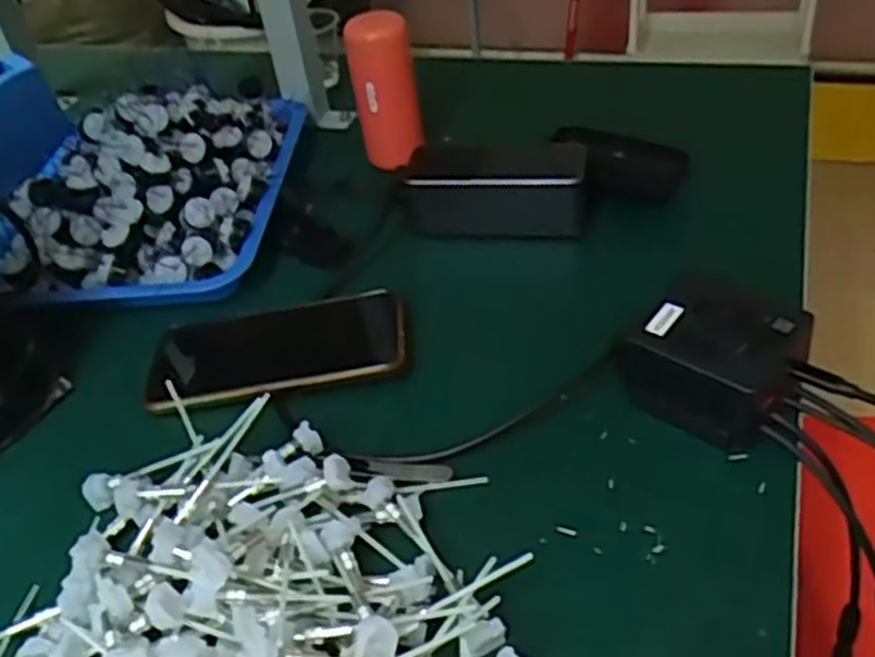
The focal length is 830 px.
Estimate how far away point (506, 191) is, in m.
0.578
